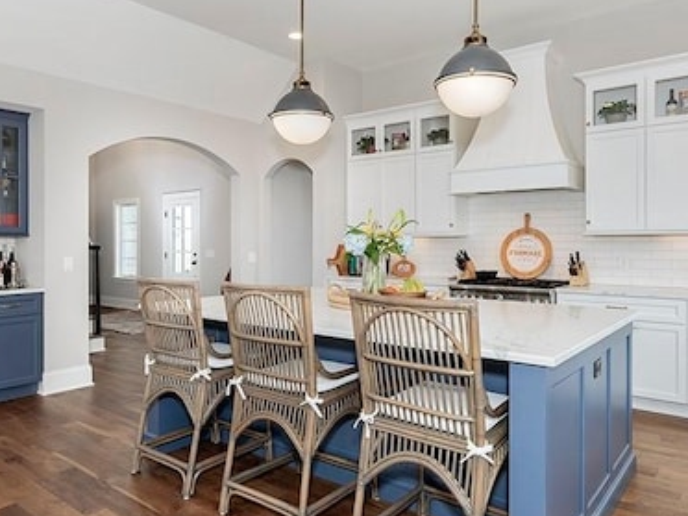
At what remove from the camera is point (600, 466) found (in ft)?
8.41

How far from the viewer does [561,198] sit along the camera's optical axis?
5002 mm

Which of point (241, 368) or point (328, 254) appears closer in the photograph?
point (241, 368)

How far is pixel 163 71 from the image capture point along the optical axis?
544cm

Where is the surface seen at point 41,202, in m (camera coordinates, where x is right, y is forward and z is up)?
(-2.55, 5.02, 0.47)

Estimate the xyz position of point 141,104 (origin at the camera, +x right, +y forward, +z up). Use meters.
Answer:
(-1.91, 5.57, 1.46)

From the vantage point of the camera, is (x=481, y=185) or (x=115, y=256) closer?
(x=481, y=185)

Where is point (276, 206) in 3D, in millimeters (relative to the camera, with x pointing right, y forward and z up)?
(-784, 6864, 610)

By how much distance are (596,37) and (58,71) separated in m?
4.52

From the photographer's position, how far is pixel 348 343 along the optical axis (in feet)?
9.67

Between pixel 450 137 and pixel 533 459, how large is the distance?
12.6 ft

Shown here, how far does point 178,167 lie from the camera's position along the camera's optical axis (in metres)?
9.73

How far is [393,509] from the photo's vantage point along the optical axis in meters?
2.40

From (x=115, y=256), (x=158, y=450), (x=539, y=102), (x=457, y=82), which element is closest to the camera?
(x=457, y=82)

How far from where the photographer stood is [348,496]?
2.91 m

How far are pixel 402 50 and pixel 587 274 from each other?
2.81 metres

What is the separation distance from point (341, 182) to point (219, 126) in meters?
1.42

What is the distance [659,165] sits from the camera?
419 centimetres

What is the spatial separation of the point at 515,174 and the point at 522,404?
3.09 m

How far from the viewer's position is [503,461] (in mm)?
2202

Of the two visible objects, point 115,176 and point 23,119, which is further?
point 115,176

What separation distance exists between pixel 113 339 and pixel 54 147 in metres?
3.10

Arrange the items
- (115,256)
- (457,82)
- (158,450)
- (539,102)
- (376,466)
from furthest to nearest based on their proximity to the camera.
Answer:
1. (115,256)
2. (539,102)
3. (158,450)
4. (457,82)
5. (376,466)
